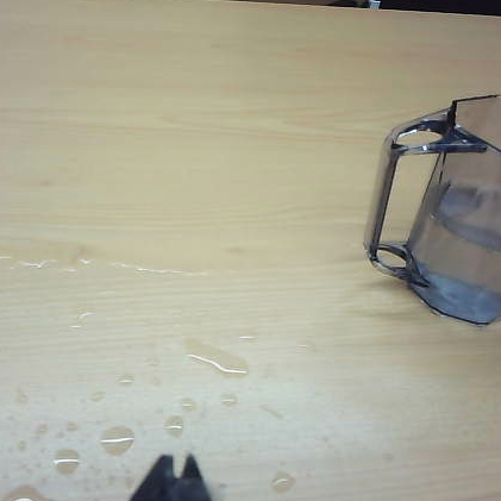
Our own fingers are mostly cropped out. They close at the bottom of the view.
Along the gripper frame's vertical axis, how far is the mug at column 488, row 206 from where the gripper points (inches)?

0.9 inches down.

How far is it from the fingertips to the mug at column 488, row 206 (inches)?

8.5 inches.

